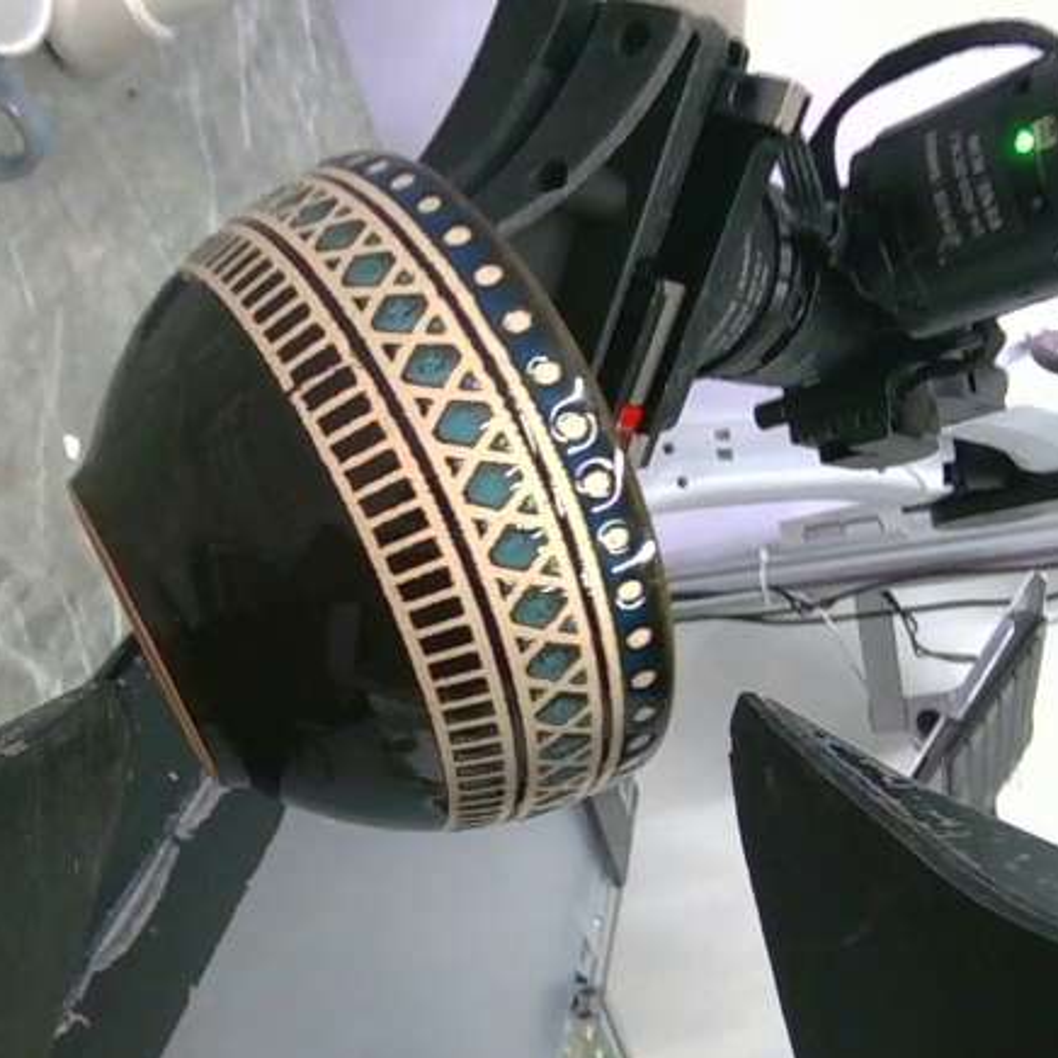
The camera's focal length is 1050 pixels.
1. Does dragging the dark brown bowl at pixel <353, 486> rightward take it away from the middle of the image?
no
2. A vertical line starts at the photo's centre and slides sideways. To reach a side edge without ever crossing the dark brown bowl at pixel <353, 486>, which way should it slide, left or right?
right
